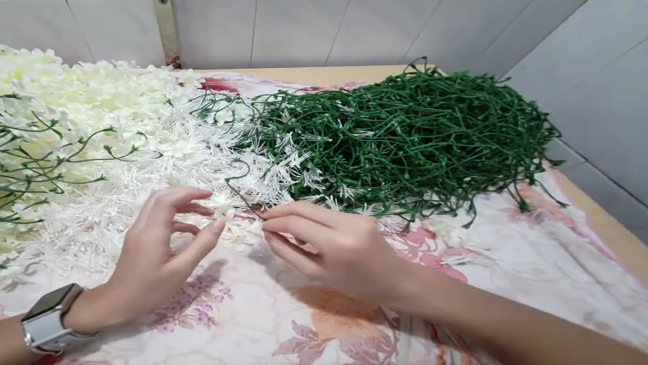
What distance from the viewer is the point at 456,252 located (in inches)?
12.73

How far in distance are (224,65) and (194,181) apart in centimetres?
40.3

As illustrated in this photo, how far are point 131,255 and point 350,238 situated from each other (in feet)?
0.477

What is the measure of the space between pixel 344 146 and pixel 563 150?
0.499m

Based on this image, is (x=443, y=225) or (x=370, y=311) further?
(x=443, y=225)

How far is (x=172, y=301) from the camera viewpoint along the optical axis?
19.3 cm

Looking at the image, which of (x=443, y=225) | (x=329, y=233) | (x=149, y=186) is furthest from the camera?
(x=443, y=225)

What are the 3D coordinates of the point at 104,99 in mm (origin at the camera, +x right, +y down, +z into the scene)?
(-261, -141, 283)

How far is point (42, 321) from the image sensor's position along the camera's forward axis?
0.359ft

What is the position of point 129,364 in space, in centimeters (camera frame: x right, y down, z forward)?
(-14.0, 18.4, 14.8)

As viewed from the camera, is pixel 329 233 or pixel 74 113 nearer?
pixel 329 233

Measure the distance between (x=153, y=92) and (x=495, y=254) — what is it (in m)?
0.455

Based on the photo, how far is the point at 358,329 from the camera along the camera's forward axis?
229 millimetres

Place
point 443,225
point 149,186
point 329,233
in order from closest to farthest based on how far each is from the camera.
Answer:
point 329,233 → point 149,186 → point 443,225

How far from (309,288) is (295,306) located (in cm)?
2.5

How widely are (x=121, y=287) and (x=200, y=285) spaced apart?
0.267ft

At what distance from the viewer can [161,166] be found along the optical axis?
9.52 inches

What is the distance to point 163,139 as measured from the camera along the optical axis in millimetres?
287

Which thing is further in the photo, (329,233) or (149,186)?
(149,186)

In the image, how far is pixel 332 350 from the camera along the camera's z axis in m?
0.210

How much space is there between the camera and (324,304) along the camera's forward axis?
23.7 cm

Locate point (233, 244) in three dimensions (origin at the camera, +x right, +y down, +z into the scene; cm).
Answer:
(-8.5, 8.0, 24.9)

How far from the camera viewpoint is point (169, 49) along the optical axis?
0.509 m
